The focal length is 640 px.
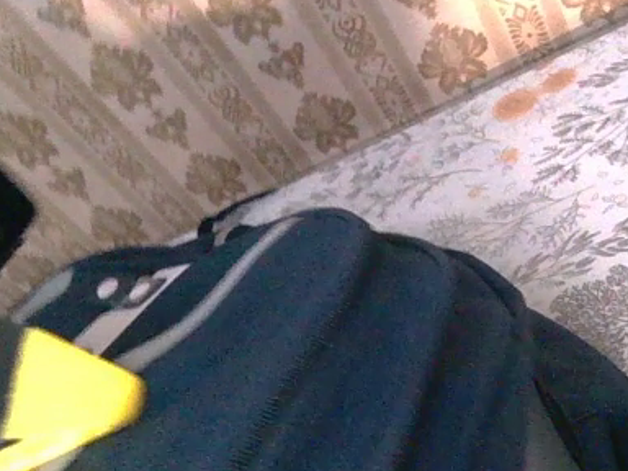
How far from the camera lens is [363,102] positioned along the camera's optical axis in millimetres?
637

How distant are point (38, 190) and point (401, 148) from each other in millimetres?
411

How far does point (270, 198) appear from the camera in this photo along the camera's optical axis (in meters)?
0.661

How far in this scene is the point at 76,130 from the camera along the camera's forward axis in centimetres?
68.7

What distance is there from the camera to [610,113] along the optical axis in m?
0.457

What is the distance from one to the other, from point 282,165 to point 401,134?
0.149m

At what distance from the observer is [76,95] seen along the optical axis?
661 millimetres

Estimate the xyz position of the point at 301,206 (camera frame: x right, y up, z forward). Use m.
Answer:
(-0.010, 0.026, 0.616)

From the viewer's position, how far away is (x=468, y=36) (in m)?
0.586

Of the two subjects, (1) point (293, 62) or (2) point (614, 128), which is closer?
(2) point (614, 128)

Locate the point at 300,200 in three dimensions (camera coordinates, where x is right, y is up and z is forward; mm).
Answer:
(-12, 33, 625)

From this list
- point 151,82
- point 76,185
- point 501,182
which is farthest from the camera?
point 76,185

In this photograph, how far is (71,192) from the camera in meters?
0.740

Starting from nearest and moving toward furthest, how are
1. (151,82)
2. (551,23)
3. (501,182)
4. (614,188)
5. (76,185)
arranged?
(614,188) < (501,182) < (551,23) < (151,82) < (76,185)

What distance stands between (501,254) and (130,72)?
0.405m

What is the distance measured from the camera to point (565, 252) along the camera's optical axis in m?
0.393

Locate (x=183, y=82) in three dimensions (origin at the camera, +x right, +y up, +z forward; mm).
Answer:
(-122, 146, 642)

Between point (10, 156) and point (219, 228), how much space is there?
0.235 meters

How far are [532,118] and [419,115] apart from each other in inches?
5.98

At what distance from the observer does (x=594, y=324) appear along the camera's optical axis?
1.128 feet

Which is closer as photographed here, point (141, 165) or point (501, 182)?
point (501, 182)

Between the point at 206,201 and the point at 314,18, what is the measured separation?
0.804ft

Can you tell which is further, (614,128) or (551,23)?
(551,23)
